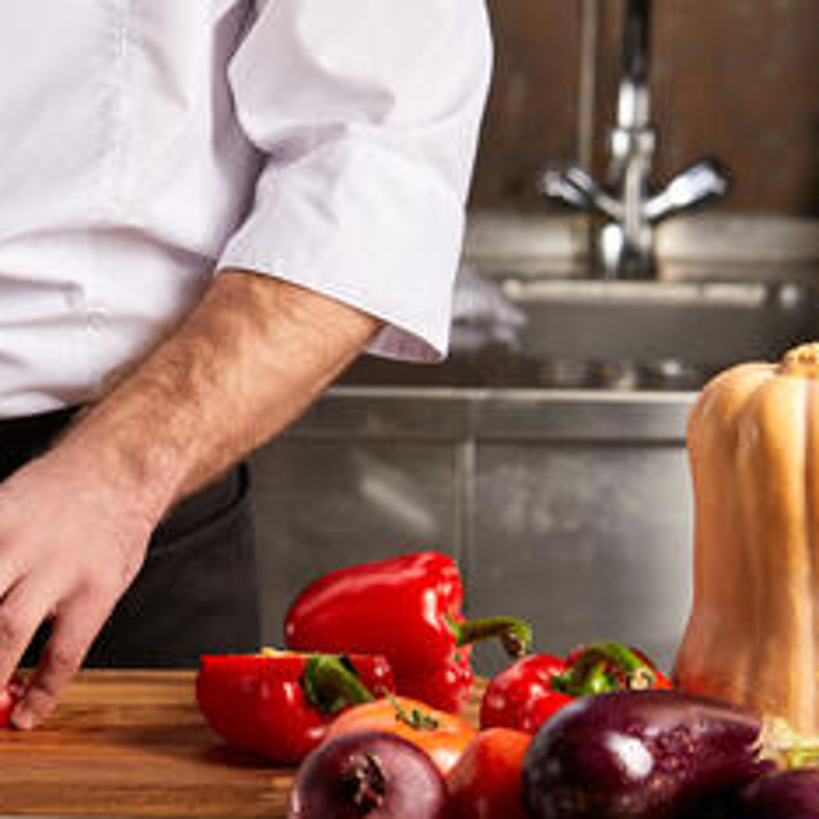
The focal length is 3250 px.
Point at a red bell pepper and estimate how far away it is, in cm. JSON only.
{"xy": [400, 624], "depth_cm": 185.8}
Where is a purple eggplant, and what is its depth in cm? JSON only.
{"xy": [649, 761], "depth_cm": 136.9}
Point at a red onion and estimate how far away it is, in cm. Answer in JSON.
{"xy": [372, 810], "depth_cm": 137.7}
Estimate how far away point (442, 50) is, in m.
1.941
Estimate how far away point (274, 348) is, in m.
1.897
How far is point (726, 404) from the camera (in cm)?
159.4
